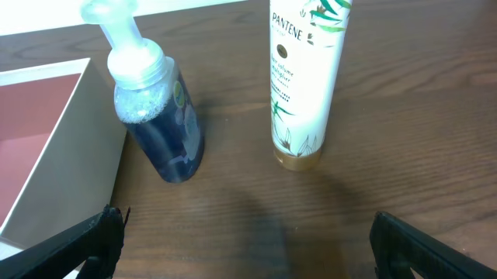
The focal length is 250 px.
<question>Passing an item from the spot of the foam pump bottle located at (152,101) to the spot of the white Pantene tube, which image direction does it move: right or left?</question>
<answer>Right.</answer>
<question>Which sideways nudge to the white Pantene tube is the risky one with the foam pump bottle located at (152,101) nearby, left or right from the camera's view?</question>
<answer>Left.</answer>
